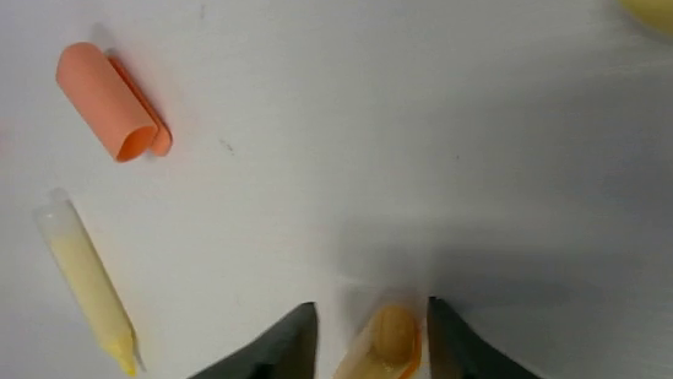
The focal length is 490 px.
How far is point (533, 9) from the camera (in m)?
0.107
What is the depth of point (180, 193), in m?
0.197
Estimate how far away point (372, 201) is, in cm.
15.0
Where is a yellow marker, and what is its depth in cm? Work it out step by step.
Pixel: (59, 222)
Opposite edges: (50, 204), (135, 373)
Size in the image = √((135 - 50)² + (373 - 204)²) = 189 px
True size ≈ 10.3 cm
Depth = focal length × true size / size in the image = 490 × 10.3 / 189 = 26.7 cm
